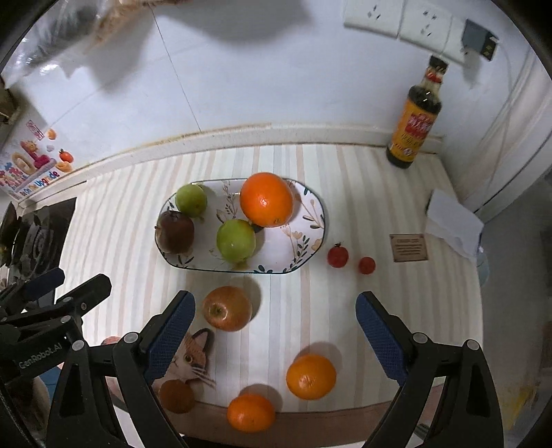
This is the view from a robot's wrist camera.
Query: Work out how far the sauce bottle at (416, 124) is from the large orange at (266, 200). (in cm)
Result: 28 centimetres
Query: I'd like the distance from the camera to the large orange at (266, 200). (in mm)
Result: 272 millimetres
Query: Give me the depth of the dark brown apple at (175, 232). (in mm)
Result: 279 millimetres
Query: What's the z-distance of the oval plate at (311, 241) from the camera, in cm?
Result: 30 centimetres
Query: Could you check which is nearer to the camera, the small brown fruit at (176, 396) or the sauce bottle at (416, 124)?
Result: the small brown fruit
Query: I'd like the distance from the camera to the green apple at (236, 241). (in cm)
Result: 27 centimetres
